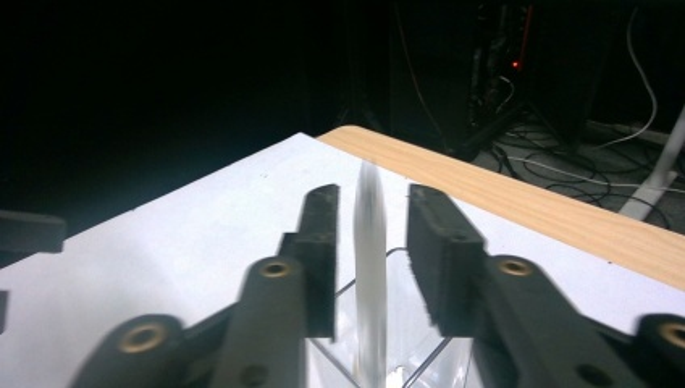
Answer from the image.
<question>So how far away from us is point x=508, y=21 in this picture?
(a) 1.59 m (b) 0.74 m</question>
<answer>a</answer>
<question>Point x=125, y=319 — depth?
(a) 0.13 m (b) 0.07 m (c) 0.56 m (d) 0.27 m</question>
<answer>d</answer>
<question>How far off is point x=314, y=143 from whoever took this picture?
(a) 0.31 m (b) 0.75 m (c) 0.48 m</question>
<answer>c</answer>
<question>Which object, point x=482, y=39 or point x=485, y=215, has more distance to the camera?
(a) point x=485, y=215 (b) point x=482, y=39</question>
<answer>b</answer>
<question>what is distance between point x=575, y=162 and point x=411, y=125
(a) 0.71 m (b) 0.38 m</question>
<answer>a</answer>
